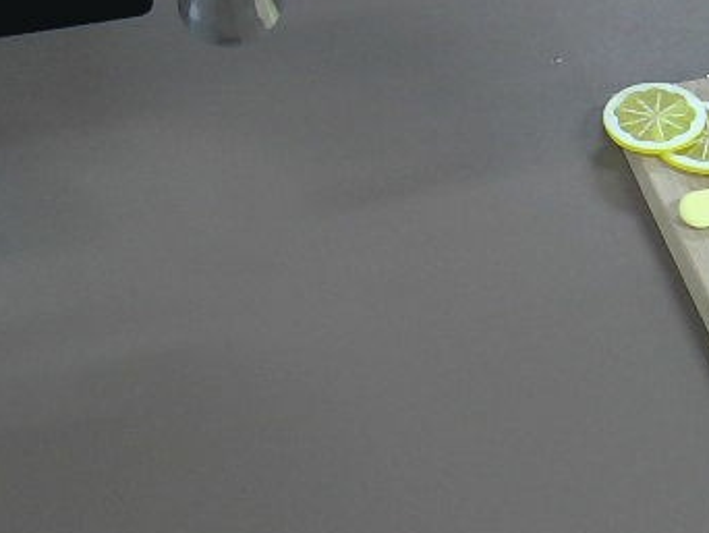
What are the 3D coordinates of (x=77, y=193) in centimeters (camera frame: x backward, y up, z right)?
(-59.8, 4.6, -17.4)

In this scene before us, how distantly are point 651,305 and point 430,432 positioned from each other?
0.143 m

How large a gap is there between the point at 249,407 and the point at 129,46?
0.312m

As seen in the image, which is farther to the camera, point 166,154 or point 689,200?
point 166,154

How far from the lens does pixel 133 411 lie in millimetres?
501

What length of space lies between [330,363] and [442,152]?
6.57 inches

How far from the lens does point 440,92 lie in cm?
63.5

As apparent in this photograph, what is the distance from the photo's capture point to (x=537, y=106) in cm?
62.2

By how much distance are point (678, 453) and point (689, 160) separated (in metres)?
0.175

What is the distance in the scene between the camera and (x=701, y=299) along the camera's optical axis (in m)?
0.512

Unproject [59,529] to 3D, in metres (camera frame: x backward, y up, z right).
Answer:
(-0.463, -0.129, -0.144)

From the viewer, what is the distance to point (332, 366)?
512 mm

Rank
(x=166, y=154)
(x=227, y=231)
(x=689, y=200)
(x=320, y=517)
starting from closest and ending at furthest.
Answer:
1. (x=320, y=517)
2. (x=689, y=200)
3. (x=227, y=231)
4. (x=166, y=154)

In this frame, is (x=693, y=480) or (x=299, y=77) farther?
(x=299, y=77)

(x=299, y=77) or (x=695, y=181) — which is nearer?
(x=695, y=181)

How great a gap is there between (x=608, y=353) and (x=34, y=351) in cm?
31.2

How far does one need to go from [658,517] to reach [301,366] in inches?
7.55

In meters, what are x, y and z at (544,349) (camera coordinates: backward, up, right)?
(-0.511, -0.044, 0.100)

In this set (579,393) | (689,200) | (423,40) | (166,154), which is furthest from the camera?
(423,40)

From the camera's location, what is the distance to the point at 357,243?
0.561m

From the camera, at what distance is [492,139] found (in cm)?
60.6

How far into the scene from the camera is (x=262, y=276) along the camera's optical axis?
0.550 m

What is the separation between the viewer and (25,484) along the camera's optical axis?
47.8 cm
